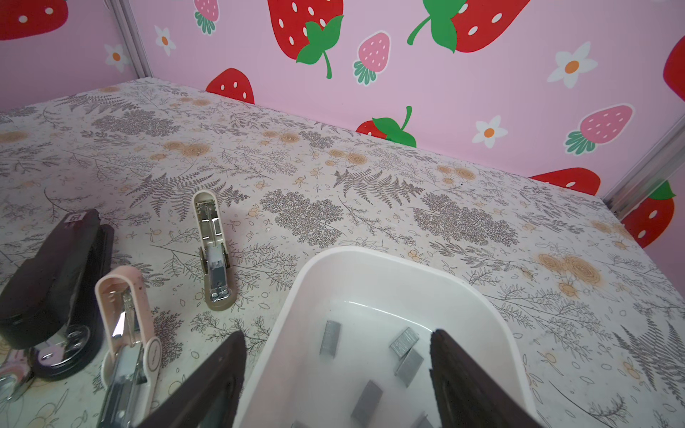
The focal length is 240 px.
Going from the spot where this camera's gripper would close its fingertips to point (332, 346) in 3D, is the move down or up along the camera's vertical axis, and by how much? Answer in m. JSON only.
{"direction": "down", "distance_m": 0.065}

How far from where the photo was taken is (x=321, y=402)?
0.603 feet

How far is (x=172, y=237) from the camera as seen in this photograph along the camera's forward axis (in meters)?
0.28

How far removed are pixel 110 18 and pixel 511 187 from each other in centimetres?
99.9

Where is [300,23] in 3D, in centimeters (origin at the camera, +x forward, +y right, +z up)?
(51.4, -8.2, 37.0)

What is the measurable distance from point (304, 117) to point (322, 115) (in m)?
0.05

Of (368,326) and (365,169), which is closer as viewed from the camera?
(368,326)

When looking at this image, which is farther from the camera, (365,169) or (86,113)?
(86,113)

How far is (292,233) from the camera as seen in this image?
12.13 inches

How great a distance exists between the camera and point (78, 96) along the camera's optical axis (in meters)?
0.53

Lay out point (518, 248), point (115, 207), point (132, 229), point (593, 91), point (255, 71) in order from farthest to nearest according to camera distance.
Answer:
point (255, 71), point (593, 91), point (518, 248), point (115, 207), point (132, 229)

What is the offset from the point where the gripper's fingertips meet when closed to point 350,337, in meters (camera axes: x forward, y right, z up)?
(0.127, 0.013, -0.062)

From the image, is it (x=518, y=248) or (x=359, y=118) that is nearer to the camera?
(x=518, y=248)

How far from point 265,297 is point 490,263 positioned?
0.28 metres

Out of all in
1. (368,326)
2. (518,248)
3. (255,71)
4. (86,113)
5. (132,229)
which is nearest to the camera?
(368,326)

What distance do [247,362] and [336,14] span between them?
56.9 centimetres

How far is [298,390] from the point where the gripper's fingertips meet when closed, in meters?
0.13

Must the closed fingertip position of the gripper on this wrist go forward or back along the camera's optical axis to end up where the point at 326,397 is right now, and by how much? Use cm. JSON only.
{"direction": "forward", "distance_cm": 9.2}

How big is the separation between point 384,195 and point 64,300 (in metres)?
0.36

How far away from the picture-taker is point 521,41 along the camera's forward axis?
1.366ft

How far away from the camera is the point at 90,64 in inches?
23.16

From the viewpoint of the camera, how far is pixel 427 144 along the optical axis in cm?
55.8

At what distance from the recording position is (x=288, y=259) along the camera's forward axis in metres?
0.28

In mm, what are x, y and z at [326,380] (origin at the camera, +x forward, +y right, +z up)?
(195, -9, -131)

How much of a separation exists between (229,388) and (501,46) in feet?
1.90

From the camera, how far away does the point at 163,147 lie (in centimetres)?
41.6

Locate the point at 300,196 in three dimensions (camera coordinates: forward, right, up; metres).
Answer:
(0.365, -0.057, 0.016)
